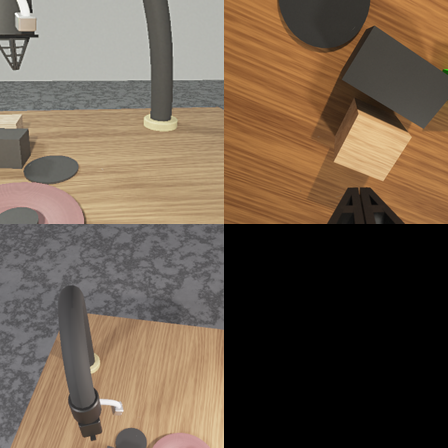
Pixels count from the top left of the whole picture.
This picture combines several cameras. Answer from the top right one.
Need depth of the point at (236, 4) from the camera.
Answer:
216 millimetres.
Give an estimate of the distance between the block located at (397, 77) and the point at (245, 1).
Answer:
Just about 182 millimetres.
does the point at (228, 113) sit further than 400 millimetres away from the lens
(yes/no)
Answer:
no
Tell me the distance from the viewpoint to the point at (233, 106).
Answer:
257 millimetres, roughly.
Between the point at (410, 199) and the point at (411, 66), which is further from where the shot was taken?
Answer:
The more distant is the point at (410, 199).
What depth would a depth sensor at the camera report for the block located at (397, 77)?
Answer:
Estimated at 182 millimetres.
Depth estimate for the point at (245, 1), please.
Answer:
I'd estimate 215 millimetres.
